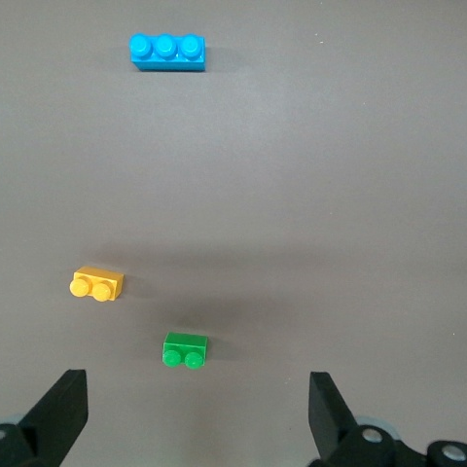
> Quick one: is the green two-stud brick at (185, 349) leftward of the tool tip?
yes
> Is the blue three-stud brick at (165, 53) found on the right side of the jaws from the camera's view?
no
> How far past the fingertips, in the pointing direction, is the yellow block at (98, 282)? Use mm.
366 mm in the pointing direction.
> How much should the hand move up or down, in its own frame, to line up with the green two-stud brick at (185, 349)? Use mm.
The gripper's vertical error to the green two-stud brick at (185, 349), expressed in its own frame, is 134 mm down.
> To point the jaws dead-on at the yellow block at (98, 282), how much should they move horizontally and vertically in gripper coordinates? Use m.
In the gripper's own frame, pointing the fingers straight at the yellow block at (98, 282) calls for a shift of 0.167 m left and 0.033 m down.
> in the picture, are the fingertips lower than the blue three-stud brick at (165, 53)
Yes.
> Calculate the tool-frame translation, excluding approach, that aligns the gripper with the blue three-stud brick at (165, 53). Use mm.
It's 62 mm left and 263 mm up in the gripper's frame.
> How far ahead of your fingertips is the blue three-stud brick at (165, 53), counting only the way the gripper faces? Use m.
The blue three-stud brick at (165, 53): 0.324 m.
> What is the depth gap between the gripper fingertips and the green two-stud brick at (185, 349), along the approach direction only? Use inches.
About 14.7 in along the axis.
